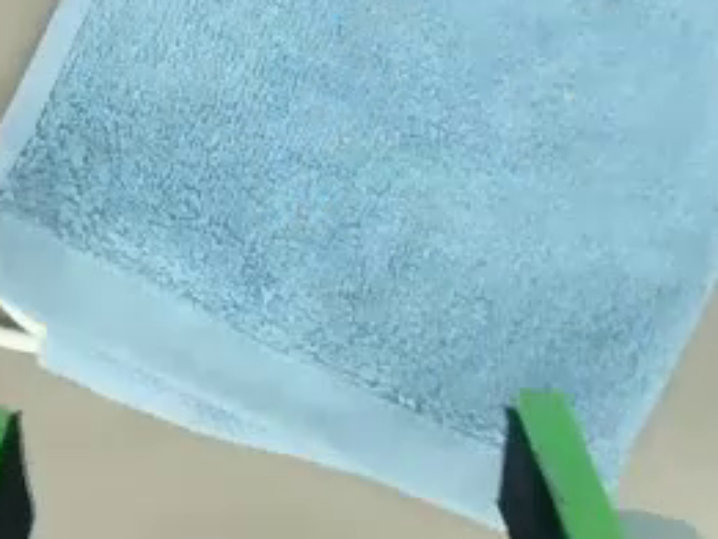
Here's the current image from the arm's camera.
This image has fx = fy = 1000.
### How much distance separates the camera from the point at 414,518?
0.275 meters

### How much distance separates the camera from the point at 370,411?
0.261 meters

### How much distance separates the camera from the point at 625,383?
0.271 meters

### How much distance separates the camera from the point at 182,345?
0.247 meters

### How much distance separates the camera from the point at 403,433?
0.265 meters

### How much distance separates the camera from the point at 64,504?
0.258 meters

